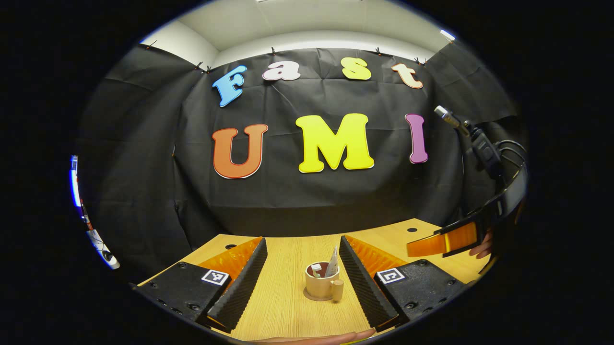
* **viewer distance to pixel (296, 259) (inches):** 17.3
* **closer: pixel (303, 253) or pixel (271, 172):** pixel (303, 253)
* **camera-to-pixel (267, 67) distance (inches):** 25.8
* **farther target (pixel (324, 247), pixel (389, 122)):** pixel (389, 122)
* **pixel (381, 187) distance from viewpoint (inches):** 25.2
